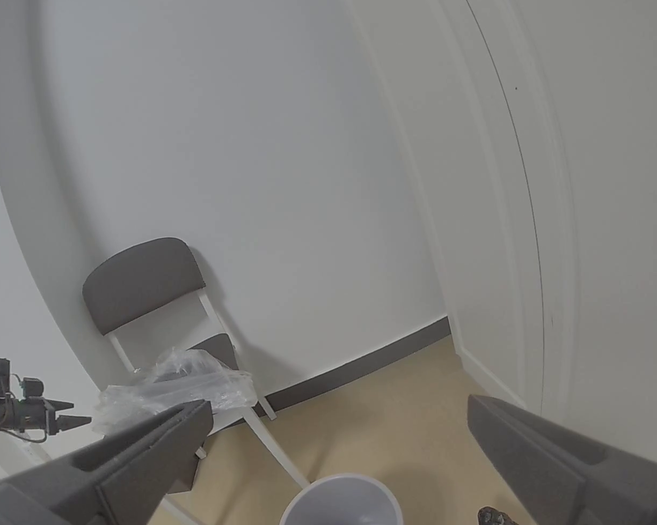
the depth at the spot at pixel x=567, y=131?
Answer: Approximately 0.229 metres
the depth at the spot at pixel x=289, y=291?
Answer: Approximately 0.937 metres
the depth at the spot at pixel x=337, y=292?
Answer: Approximately 0.963 metres
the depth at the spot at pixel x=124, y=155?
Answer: Approximately 0.748 metres
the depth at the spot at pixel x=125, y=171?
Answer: Approximately 0.762 metres
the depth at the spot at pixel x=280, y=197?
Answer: Approximately 0.862 metres
